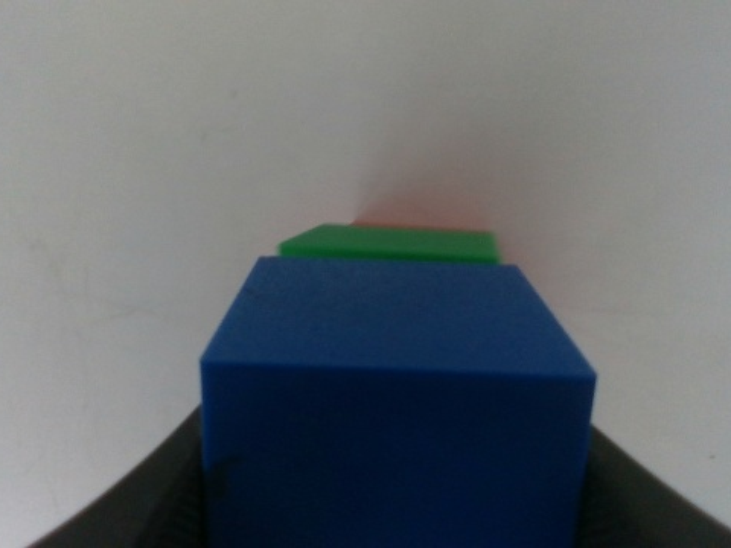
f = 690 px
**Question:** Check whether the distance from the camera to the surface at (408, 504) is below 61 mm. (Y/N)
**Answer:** N

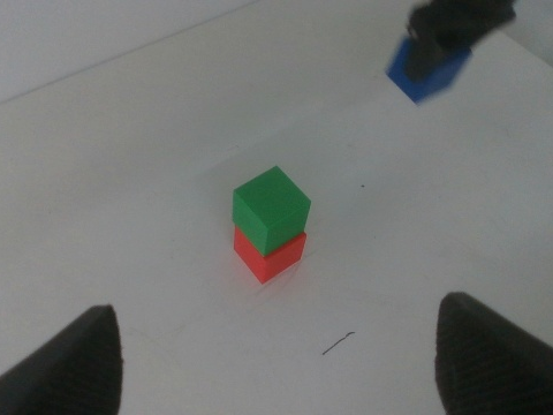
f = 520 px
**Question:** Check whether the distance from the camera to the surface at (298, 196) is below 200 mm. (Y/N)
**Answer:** N

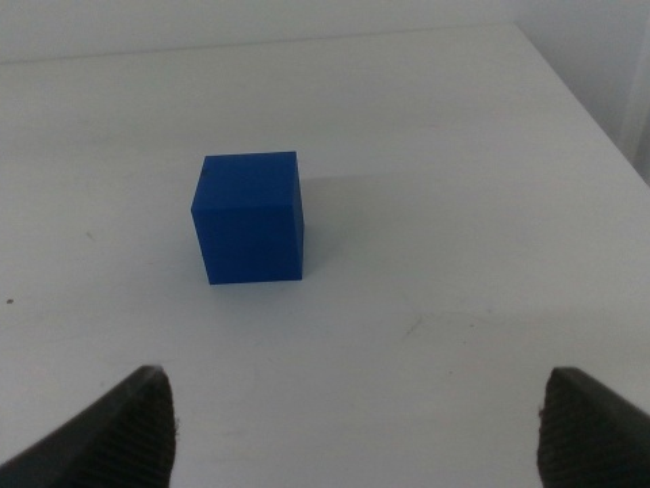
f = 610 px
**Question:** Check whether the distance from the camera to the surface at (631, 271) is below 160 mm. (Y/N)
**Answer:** N

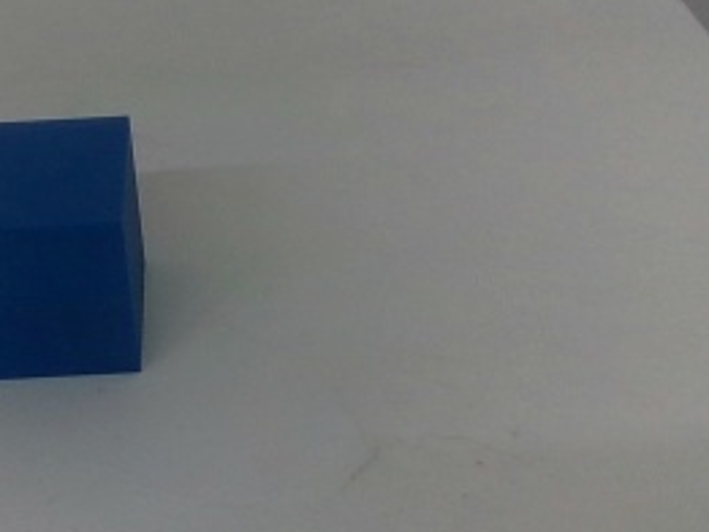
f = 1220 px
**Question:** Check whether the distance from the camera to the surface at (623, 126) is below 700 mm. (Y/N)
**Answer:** Y

